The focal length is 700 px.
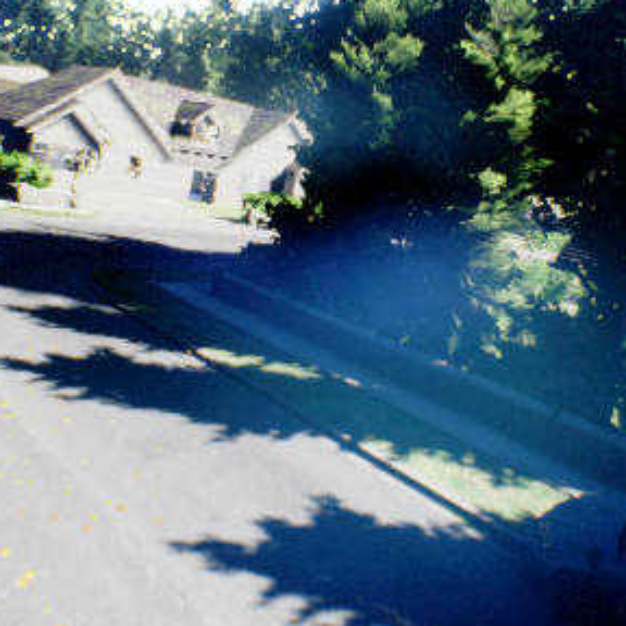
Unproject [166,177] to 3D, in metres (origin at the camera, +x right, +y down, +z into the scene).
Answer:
(-9.99, -9.57, 47.47)

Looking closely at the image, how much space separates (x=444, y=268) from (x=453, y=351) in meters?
2.24

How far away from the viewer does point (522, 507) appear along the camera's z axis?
1069 cm

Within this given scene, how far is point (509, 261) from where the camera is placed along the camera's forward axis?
51.9 feet

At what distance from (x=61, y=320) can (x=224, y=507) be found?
8.26m

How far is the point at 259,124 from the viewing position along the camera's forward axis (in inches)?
2093

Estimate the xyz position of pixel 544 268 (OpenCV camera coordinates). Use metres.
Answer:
(10.53, -2.15, 31.03)

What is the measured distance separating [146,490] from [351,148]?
11043mm

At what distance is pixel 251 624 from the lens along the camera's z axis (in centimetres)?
741

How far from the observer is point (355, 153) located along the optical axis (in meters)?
18.3

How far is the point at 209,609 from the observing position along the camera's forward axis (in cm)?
753

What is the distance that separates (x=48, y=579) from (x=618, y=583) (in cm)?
579

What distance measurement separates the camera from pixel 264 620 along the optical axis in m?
7.50

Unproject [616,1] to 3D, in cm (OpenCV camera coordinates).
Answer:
(798, -819, 1673)

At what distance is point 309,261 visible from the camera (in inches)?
704

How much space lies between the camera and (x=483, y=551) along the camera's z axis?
954 cm

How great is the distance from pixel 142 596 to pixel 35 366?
21.8 feet

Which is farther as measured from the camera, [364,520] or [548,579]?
[364,520]

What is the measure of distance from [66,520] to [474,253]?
10380mm

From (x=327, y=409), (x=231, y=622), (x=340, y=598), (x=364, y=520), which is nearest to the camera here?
(x=231, y=622)

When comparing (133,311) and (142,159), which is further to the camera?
(142,159)

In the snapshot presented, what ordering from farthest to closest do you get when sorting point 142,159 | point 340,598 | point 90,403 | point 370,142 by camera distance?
point 142,159, point 370,142, point 90,403, point 340,598

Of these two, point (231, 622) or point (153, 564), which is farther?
point (153, 564)
